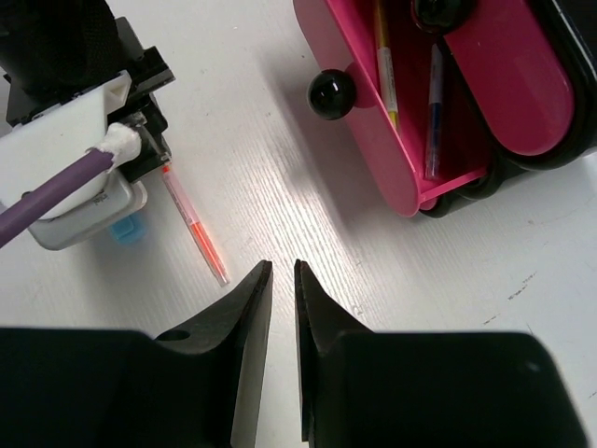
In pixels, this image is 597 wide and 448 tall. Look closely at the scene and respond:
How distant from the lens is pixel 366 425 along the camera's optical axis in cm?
2.9

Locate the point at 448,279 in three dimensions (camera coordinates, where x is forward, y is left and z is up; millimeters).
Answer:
(314, -129, -43)

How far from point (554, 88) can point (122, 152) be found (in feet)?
0.601

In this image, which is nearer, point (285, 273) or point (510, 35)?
point (510, 35)

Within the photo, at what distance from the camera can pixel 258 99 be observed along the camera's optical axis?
324mm

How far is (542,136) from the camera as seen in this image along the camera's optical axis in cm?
17.3

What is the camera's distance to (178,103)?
314mm

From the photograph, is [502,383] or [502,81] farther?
[502,81]

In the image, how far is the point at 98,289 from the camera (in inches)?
10.97

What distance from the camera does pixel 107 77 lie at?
0.176 m

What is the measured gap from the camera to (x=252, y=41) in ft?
1.095

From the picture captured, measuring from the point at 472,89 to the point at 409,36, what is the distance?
0.091 meters

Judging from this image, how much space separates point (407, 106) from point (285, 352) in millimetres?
205

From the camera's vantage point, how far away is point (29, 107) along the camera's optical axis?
0.173 metres

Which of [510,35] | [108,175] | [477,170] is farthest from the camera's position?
[477,170]

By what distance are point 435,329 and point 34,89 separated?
0.315 m

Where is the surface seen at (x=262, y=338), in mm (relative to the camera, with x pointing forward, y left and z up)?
(117, 12, -35)

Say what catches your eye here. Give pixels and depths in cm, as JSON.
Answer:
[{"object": "bluish stick", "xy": [434, 112], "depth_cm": 25.0}, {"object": "yellow stick", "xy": [385, 65], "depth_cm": 25.0}]
